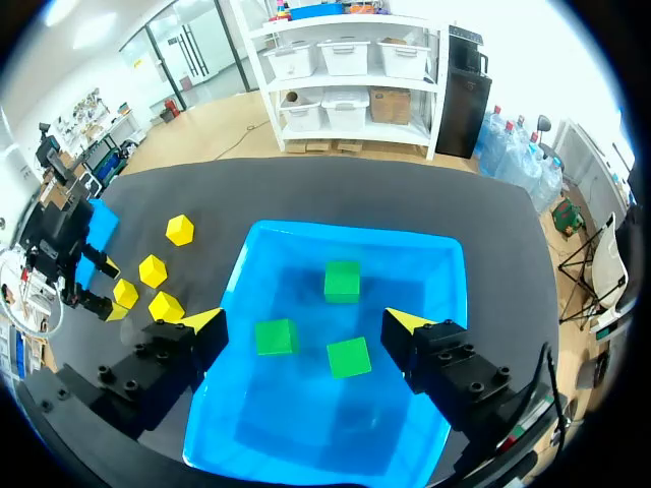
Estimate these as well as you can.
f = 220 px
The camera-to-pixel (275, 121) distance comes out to one hundred thirty-six centimetres.
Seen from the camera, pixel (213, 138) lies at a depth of two hundred centimetres.
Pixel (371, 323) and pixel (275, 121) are one hundred fifty-two centimetres apart.
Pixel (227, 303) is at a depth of fifteen centimetres.
